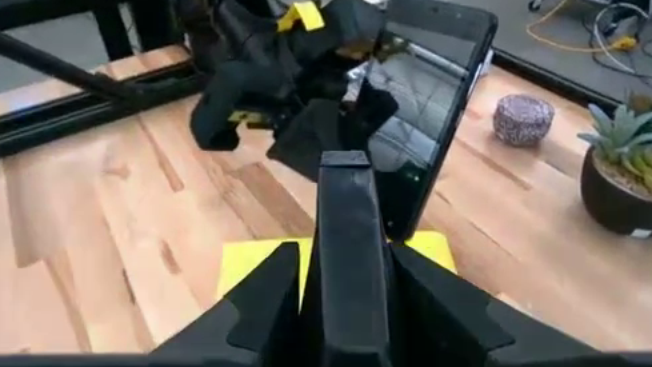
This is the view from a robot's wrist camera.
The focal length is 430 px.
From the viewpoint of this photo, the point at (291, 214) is 44.8 cm away.
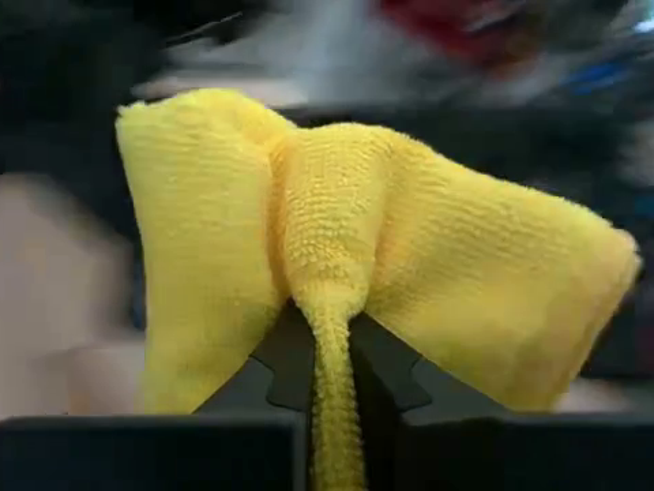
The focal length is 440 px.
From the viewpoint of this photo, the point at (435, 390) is 6.5 cm away.
